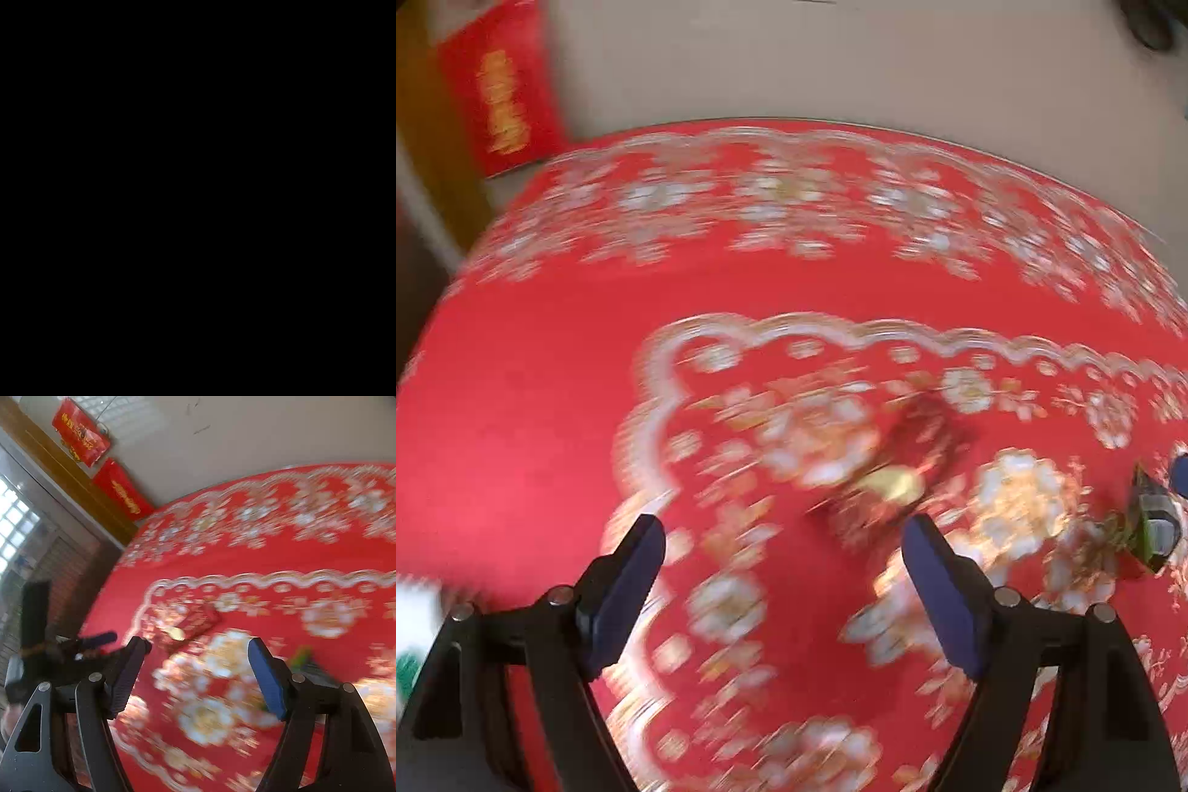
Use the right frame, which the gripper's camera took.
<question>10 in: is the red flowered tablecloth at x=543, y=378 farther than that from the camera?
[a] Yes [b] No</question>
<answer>b</answer>
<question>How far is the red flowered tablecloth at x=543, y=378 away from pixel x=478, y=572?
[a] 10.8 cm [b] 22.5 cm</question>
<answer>a</answer>
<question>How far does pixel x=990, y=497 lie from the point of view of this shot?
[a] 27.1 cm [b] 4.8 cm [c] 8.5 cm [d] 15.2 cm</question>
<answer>d</answer>
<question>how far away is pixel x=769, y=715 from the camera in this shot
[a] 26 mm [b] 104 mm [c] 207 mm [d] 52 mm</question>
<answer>b</answer>
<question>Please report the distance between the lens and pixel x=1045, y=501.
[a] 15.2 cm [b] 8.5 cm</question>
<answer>a</answer>
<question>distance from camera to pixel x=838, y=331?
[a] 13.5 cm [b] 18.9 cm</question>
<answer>b</answer>
